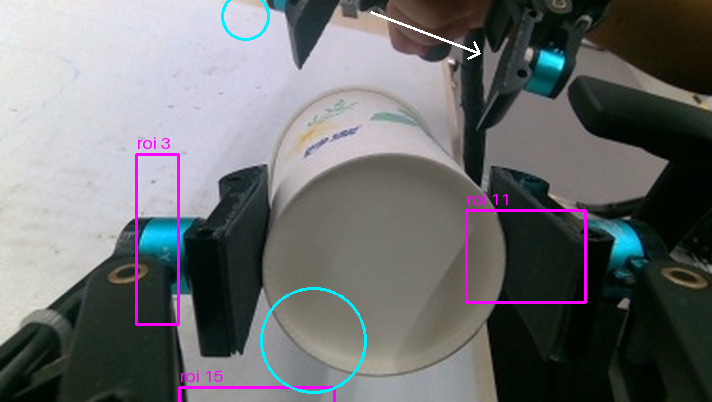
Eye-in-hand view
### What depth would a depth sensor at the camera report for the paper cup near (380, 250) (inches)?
3.4

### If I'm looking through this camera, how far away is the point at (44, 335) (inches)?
2.4

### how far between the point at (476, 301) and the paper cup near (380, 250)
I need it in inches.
0.9

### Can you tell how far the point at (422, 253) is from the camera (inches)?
3.4

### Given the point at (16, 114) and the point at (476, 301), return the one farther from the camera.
point at (16, 114)

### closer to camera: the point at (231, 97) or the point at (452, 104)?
point at (231, 97)

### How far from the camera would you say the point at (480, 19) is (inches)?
8.5

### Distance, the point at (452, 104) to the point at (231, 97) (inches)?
8.2

